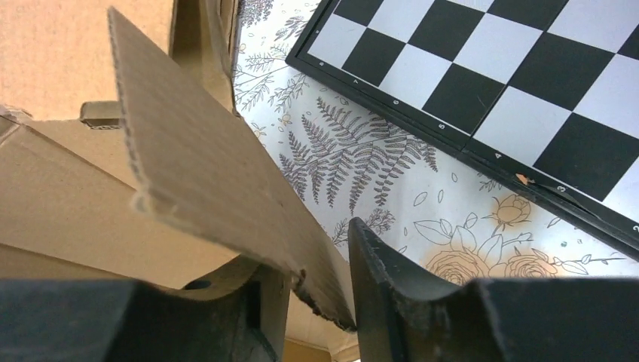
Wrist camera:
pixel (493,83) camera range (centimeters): 19.4
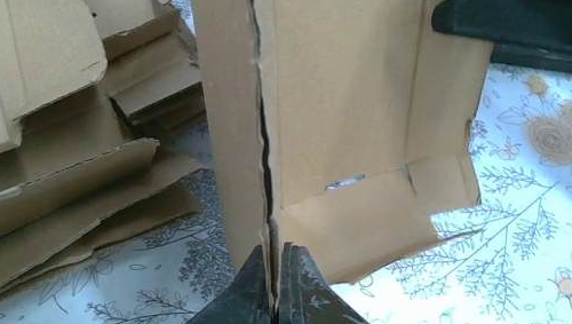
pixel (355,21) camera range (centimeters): 24.3
